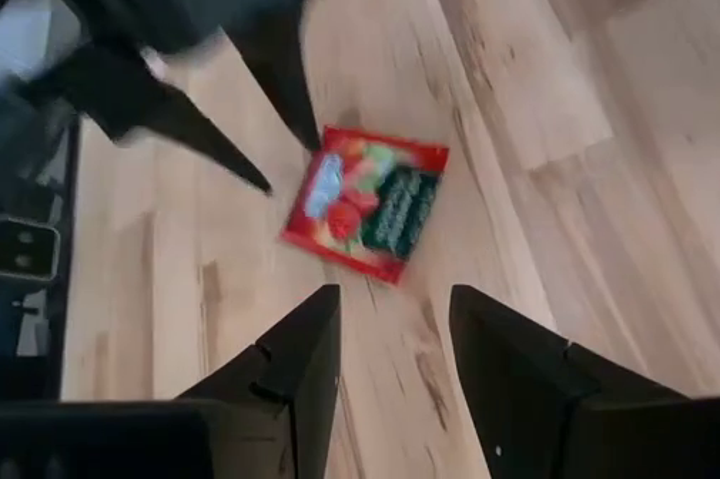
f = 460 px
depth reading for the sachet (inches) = 9
